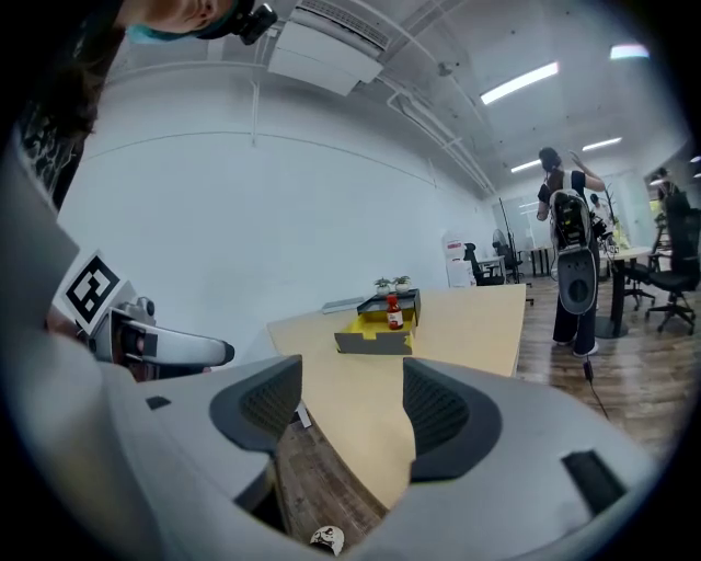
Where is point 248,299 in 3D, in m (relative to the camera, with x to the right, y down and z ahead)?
(-0.609, 0.134, 0.883)

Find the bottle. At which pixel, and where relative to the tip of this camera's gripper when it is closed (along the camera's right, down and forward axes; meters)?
[393,312], offset (0.139, 0.057, 0.386)

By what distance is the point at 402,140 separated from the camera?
6.995ft

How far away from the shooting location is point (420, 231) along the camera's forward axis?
196.1 cm

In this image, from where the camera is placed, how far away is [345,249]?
1.31 metres

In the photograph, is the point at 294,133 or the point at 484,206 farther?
the point at 484,206

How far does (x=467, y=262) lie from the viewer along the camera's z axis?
2.12 meters

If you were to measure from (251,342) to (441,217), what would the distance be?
293.8cm

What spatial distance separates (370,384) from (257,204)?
1.17 metres

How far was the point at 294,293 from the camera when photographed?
104.5 centimetres

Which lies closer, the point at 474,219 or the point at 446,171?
the point at 446,171

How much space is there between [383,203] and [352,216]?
0.50 metres

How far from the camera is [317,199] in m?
1.21

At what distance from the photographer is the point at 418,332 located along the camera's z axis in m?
0.46

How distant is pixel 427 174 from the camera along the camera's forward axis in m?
2.39

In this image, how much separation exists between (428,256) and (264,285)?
1896mm

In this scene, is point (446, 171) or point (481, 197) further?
point (481, 197)

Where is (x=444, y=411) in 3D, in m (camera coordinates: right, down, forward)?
(0.048, 0.070, 0.065)
